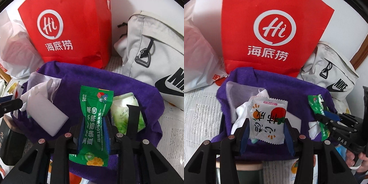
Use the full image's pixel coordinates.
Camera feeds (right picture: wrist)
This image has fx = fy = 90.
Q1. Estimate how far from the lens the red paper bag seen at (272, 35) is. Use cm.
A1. About 15.4 cm.

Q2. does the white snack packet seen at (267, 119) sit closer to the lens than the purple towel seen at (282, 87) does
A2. yes

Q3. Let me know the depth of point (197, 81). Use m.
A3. It's about 0.145 m away.

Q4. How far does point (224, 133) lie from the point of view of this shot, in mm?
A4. I'd estimate 122 mm.

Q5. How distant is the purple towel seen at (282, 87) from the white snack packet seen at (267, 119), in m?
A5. Around 0.161 m.

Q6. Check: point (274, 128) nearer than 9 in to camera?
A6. yes

